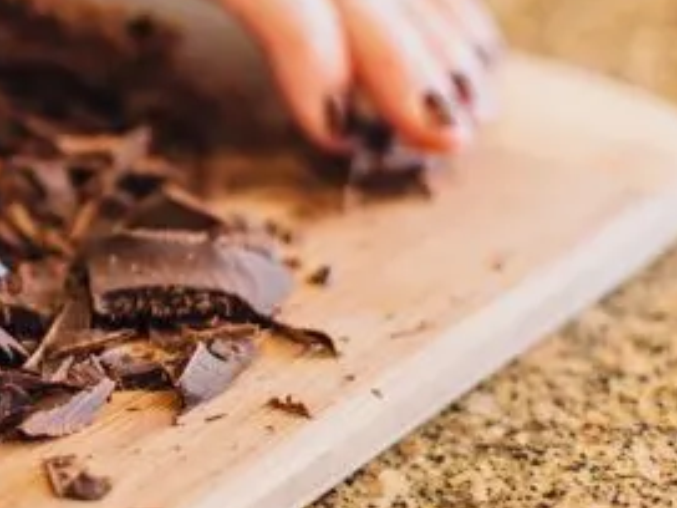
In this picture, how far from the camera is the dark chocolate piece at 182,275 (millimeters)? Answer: The depth of the dark chocolate piece at 182,275 is 559 millimeters.
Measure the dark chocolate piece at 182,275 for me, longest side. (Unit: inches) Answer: Along its longest axis, the dark chocolate piece at 182,275 measures 1.5 inches.
